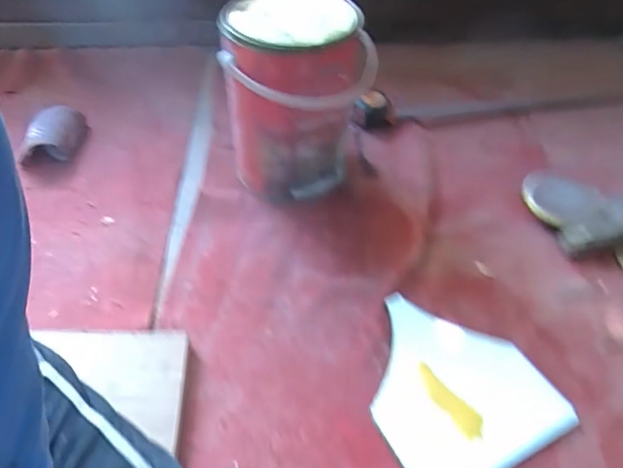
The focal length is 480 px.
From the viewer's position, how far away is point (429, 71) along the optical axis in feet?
3.126

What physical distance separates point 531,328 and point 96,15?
102.3 centimetres

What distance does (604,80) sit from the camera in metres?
1.013

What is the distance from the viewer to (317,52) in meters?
0.547

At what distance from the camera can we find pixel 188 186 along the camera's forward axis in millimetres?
738

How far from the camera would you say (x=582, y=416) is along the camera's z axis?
543mm

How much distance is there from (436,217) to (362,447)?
34.1cm

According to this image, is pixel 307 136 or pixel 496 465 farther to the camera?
pixel 307 136

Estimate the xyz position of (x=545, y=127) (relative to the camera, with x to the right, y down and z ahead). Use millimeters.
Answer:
(407, -188, 878)

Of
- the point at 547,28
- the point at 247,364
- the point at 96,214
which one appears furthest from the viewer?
the point at 547,28

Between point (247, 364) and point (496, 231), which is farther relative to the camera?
point (496, 231)

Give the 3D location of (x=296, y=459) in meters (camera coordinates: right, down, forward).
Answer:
(-0.016, 0.221, 0.485)

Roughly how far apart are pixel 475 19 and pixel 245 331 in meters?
0.908

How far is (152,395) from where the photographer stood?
0.496 metres

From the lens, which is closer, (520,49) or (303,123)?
(303,123)

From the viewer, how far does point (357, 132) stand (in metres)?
0.836

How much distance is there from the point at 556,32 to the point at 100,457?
1.272 m

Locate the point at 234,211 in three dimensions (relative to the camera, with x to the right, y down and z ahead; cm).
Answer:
(-11.4, -3.3, 69.9)

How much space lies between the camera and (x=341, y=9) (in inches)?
23.46

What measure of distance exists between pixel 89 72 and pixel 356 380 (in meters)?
0.811

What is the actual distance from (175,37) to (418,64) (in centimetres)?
53.0

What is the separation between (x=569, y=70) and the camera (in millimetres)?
1036

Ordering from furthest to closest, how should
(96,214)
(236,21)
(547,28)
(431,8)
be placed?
(547,28) → (431,8) → (96,214) → (236,21)
